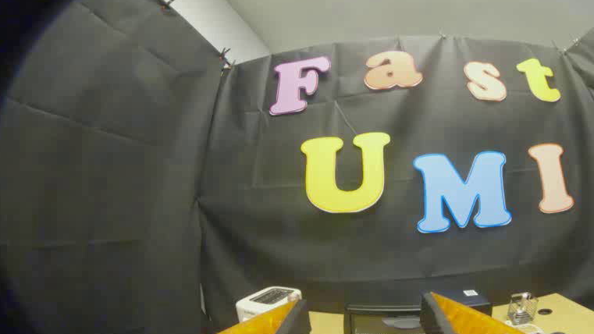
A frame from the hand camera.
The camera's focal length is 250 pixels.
[INFO] the spot at [263, 31] depth estimate (cm): 282.3
[INFO] the spot at [276, 82] range from camera (cm): 128.3
[INFO] the spot at [183, 143] compared to the spot at [354, 243], nearer: spot at [354, 243]
[INFO] direct distance the spot at [183, 143]–the spot at [410, 161] (cm): 98.9
